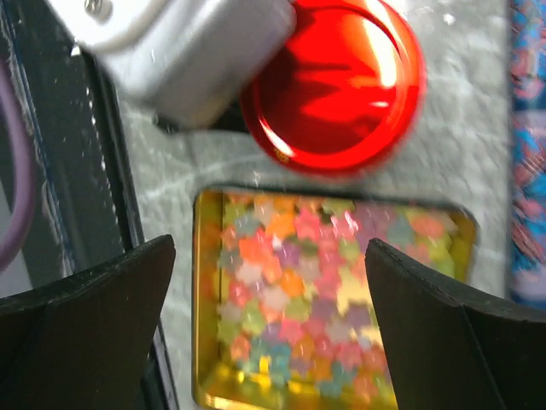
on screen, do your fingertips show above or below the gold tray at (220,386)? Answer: above
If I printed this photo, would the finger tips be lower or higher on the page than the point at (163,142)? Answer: lower
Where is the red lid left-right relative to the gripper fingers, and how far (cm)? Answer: right 2.3 cm
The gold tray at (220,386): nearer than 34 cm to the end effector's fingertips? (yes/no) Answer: yes
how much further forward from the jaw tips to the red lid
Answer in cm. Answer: about 1.5 cm
